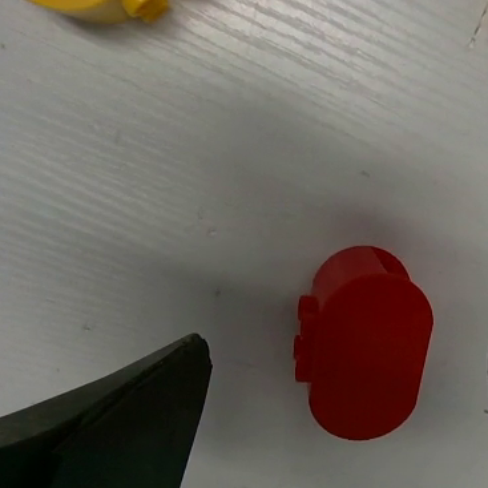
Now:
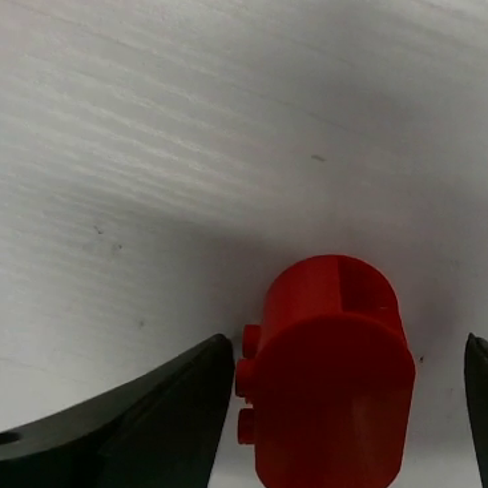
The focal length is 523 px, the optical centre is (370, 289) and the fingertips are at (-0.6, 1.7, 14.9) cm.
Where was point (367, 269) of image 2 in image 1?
[391, 258]
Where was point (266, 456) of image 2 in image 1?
[319, 392]
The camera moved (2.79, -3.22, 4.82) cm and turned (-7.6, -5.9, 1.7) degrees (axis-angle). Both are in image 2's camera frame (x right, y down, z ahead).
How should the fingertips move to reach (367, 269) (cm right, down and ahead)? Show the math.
Match in image 1: (391, 258)
Lens distortion: small
Corrected for the turn = (391, 258) rotated by (7.6, 5.9, -1.7) degrees = (444, 185)
Shift in y = 185 - 269 = -84 px
Pixels from centre = 185 - 289 = -104 px
Depth = (focal length × move down - pixels from centre × move ahead) / shift = (523 × (-3.22) - (-104) × 4.82) / (-84) = (-1684.06 - (-501.28)) / (-84) = -1182.78 / (-84) = 14.1 cm
Right of the camera = (x - centre x) × depth / focal length = (367 - 370) × 14.1 / 523 = -0.1 cm
Down from the camera = (y - centre y) × depth / focal length = (269 - 289) × 14.1 / 523 = -0.5 cm
Offset = (right, down, depth) - fingertips = (-0.1, -0.5, 14.1) - (-0.6, 1.7, 14.9) = (0.5, -2.2, -0.8) cm
Between the fingers? no
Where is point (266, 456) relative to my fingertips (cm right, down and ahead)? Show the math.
Match in image 1: (319, 392)
Lens distortion: small
Corrected for the turn = (319, 392) rotated by (7.6, 5.9, -1.7) degrees = (375, 322)
Shift in y = 322 - 456 = -134 px
Pixels from centre = 322 - 289 = 33 px
Depth = (focal length × move down - pixels from centre × move ahead) / shift = (523 × (-3.22) - 33 × 4.82) / (-134) = (-1684.06 - 159.06) / (-134) = -1843.12 / (-134) = 13.8 cm
Right of the camera = (x - centre x) × depth / focal length = (266 - 370) × 13.8 / 523 = -2.7 cm
Down from the camera = (y - centre y) × depth / focal length = (456 - 289) × 13.8 / 523 = 4.4 cm
Offset = (right, down, depth) - fingertips = (-2.7, 4.4, 13.8) - (-0.6, 1.7, 14.9) = (-2.1, 2.7, -1.1) cm
Between the fingers? maybe
